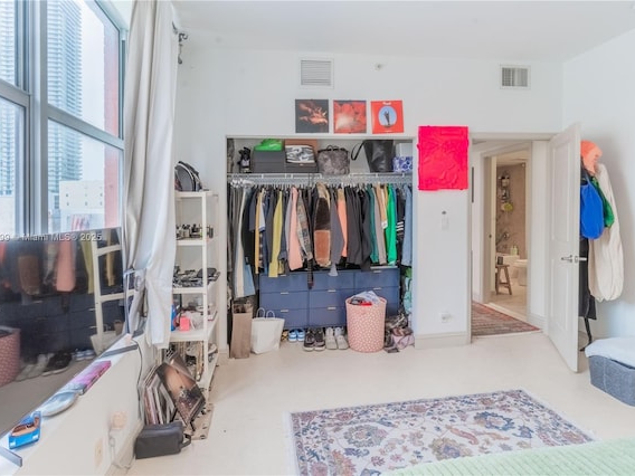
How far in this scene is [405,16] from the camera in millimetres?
2684

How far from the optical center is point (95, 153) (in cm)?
221

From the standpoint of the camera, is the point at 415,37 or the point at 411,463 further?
the point at 415,37

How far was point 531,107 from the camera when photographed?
3.60m

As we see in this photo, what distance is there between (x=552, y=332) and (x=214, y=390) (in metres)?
3.07

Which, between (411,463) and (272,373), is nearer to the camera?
(411,463)

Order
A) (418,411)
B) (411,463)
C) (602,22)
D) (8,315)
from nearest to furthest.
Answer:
1. (8,315)
2. (411,463)
3. (418,411)
4. (602,22)

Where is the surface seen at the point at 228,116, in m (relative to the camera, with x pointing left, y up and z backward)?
(0.77, 1.05, -3.20)

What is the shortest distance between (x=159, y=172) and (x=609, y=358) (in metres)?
3.26

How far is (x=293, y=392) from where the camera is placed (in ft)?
8.67

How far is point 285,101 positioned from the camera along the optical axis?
3.26m

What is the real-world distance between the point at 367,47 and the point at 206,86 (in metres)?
1.43

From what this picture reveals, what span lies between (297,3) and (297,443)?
2776mm

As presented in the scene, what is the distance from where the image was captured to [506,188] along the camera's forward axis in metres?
7.23

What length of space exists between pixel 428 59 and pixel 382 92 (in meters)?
0.53

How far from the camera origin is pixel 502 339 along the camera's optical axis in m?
3.72

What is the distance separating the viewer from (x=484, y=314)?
4620mm

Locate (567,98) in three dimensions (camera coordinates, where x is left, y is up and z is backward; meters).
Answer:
(-2.45, 1.36, -3.62)

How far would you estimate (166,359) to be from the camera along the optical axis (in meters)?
2.42

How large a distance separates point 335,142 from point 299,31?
120cm

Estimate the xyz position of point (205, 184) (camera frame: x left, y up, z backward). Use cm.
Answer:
(96, 45, -314)

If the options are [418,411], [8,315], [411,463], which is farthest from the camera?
[418,411]

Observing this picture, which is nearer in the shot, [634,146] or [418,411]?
[418,411]
